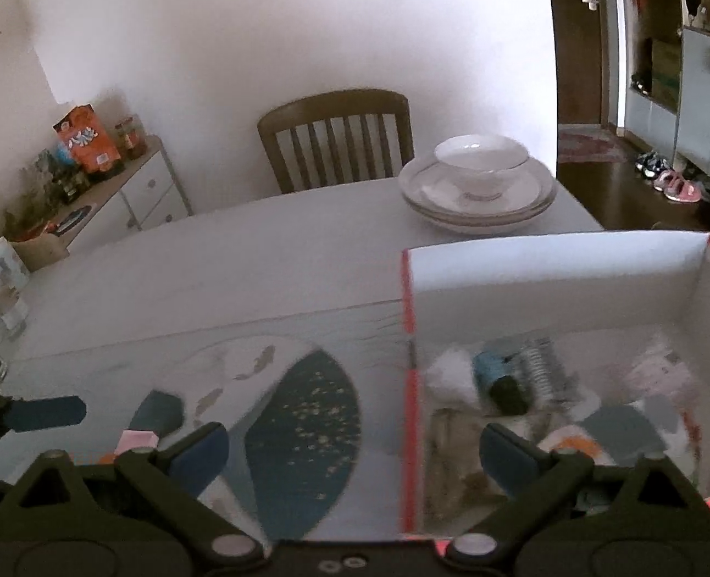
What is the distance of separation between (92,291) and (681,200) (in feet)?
8.371

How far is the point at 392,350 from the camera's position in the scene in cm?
37.6

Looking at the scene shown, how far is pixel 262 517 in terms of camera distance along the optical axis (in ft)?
0.885

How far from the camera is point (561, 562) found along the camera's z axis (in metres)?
0.044

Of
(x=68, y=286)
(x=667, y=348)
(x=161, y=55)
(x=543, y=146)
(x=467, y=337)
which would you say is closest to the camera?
(x=667, y=348)

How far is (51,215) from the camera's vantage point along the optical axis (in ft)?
3.164

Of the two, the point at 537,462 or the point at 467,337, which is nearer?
the point at 537,462

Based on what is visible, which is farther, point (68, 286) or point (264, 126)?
point (264, 126)

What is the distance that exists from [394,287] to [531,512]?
0.383 meters

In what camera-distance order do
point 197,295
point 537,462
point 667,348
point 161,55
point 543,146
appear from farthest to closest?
point 543,146 → point 161,55 → point 197,295 → point 667,348 → point 537,462

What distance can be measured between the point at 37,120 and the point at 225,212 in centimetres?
100.8

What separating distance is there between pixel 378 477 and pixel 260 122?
1106 mm

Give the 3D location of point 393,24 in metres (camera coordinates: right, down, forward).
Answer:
(0.108, -0.764, 0.997)

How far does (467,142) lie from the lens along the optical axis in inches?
19.51

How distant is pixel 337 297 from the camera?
17.65 inches

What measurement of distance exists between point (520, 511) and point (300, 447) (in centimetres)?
27.8

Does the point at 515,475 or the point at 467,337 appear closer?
the point at 515,475

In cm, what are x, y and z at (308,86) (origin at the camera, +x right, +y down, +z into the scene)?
(-14.1, -61.6, 112.9)

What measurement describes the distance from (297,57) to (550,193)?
3.072ft

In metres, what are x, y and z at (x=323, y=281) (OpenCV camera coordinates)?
(-0.036, -0.009, 0.477)

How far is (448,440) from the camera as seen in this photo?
0.276 m

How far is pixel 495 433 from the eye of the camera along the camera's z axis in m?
0.113

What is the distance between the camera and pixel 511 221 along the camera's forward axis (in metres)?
0.426
